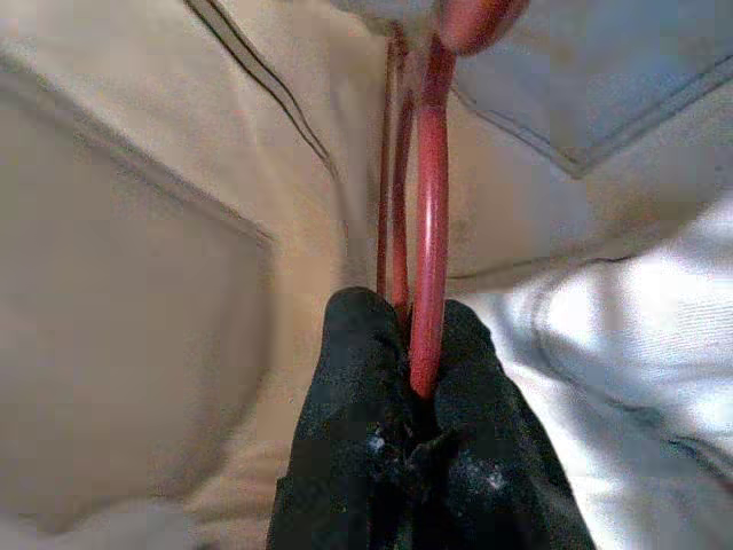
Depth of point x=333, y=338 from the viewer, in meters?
0.074
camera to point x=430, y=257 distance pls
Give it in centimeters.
6.4
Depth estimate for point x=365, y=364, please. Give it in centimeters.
6.6
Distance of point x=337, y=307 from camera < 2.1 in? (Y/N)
N
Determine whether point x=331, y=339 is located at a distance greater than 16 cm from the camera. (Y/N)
N
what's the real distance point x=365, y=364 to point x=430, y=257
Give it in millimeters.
18
